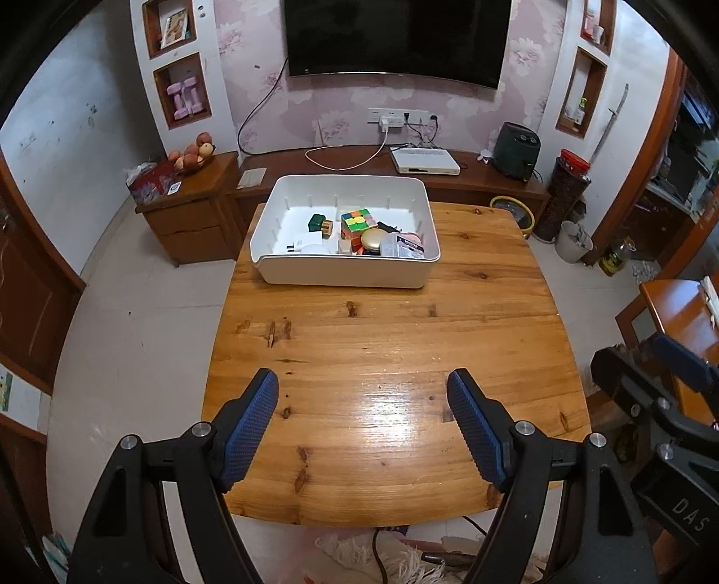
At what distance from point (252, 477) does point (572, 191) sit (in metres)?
1.80

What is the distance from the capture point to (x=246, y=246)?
53.1 cm

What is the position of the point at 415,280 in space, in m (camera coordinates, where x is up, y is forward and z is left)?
(0.033, 0.450, -0.091)

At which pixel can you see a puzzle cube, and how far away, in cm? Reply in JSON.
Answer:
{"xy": [357, 223], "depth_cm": 49.1}

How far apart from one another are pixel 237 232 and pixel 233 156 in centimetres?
40.3

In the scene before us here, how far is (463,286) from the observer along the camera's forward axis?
0.48 metres

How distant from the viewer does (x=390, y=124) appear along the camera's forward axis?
1.25 m

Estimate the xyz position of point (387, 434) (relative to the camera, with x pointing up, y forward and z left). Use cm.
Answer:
(-18.1, 34.3, -3.6)

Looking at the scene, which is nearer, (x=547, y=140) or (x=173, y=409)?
(x=173, y=409)

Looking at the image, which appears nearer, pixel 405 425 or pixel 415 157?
pixel 405 425

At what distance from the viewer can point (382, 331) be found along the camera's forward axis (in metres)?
0.43

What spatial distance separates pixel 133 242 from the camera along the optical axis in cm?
149.7

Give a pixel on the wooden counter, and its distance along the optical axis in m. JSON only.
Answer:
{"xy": [396, 360], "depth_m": 0.405}

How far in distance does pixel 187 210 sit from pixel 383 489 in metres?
1.29

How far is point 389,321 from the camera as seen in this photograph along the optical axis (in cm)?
44.1

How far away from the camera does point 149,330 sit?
1.12 metres

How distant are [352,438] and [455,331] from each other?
0.23 metres

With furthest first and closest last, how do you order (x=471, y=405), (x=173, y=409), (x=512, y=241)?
(x=173, y=409) > (x=512, y=241) > (x=471, y=405)

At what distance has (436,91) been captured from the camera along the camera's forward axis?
109.1 centimetres
